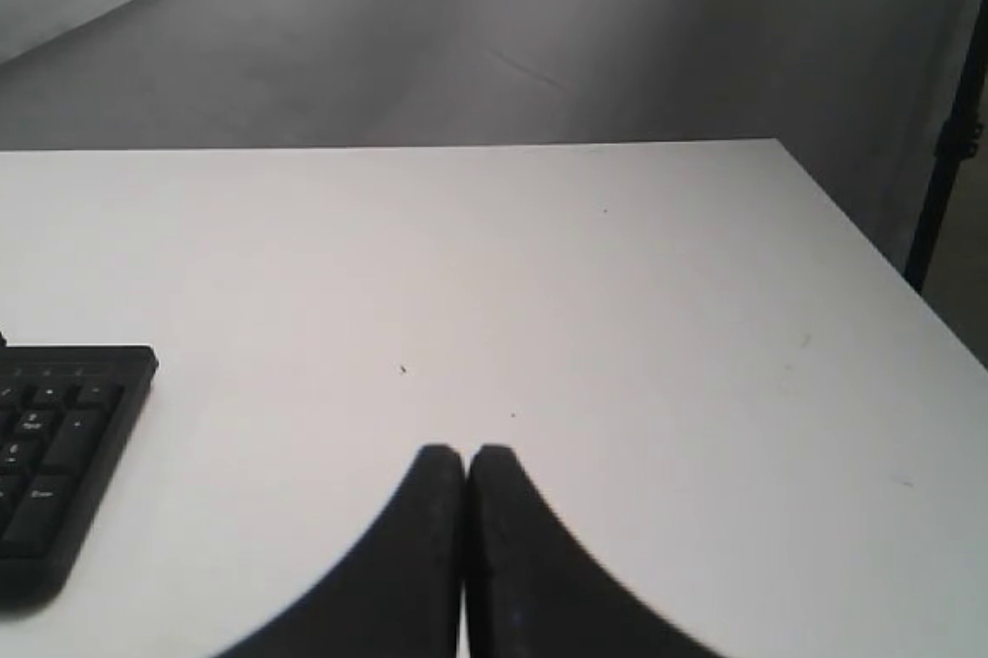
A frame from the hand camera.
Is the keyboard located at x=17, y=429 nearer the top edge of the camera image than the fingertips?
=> yes
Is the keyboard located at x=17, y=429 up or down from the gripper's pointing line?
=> down
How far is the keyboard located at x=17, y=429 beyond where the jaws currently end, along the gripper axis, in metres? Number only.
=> 0.220
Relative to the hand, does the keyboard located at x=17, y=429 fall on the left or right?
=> left
